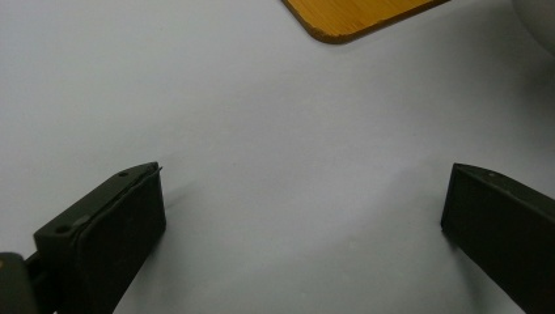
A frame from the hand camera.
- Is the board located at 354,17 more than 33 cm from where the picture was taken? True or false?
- False.
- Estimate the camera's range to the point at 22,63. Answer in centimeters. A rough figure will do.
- The camera is 13 cm from the point at 22,63.
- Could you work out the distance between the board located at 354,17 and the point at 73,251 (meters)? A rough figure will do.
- I get 0.14 m.
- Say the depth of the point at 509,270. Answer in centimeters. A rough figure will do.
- 6 cm or so.
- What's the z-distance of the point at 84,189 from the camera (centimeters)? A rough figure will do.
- Maybe 10 cm.
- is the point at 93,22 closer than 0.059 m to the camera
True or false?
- False.
